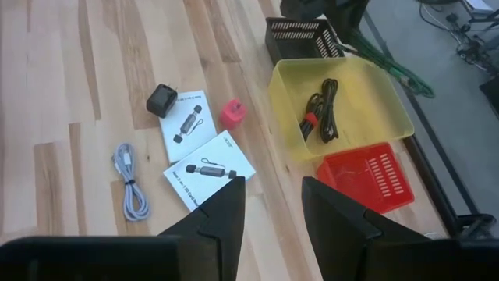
Prompt: How far into the scene is the small black slotted basket seen at (301, 37), counting from the camera?
Response: 56.9 cm

Prompt: What's the grasp width for the small black block seen at (162, 99)?
Response: 3.4 cm

Prompt: What is the depth value of the small black block seen at (162, 99)?
Response: 37.9 cm

